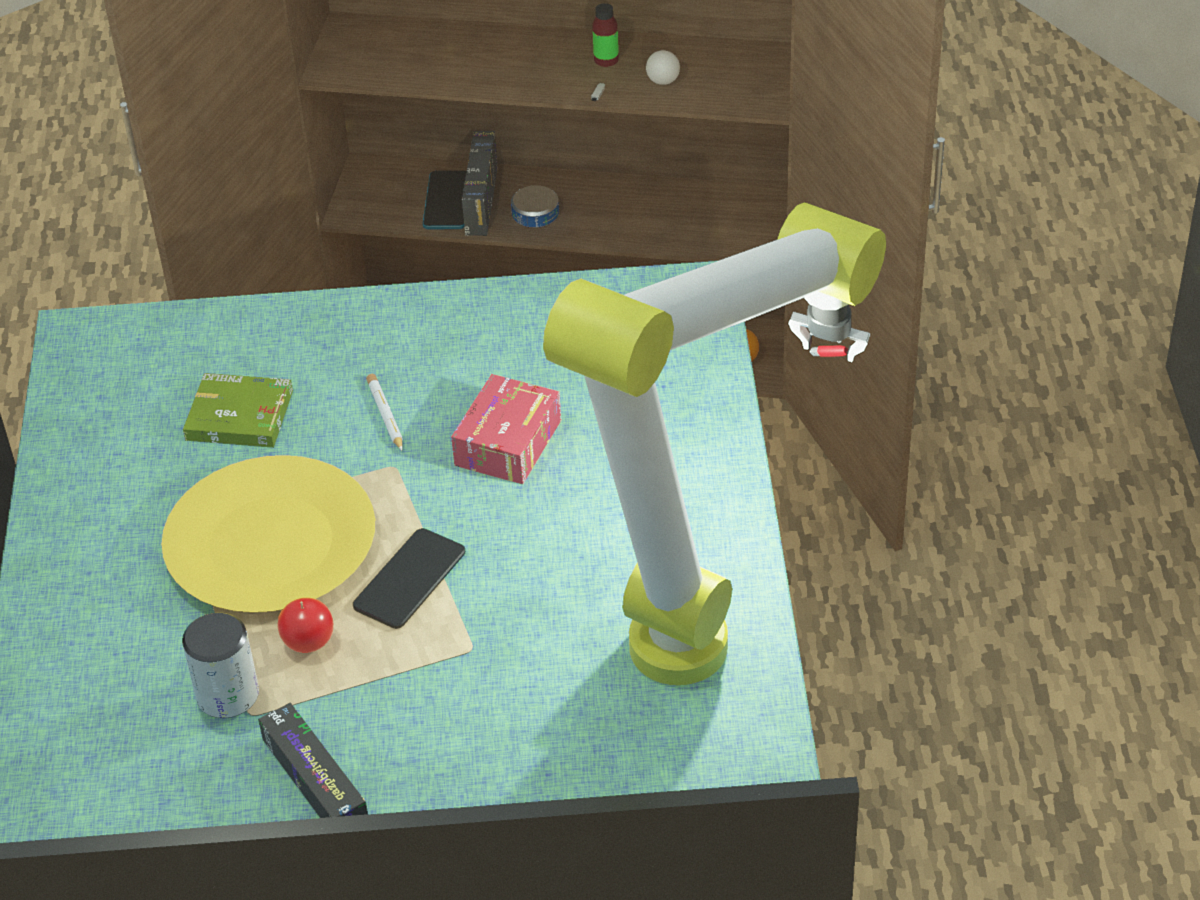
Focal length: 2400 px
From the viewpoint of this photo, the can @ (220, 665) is 2.73 meters away.
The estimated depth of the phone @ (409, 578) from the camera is 2.93 meters.
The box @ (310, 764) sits 2.70 meters from the camera.
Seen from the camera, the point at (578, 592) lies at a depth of 2.92 meters.
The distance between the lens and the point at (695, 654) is 2.80 meters.
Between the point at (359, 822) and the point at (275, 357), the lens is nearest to the point at (359, 822).
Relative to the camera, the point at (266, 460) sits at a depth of 3.06 meters.
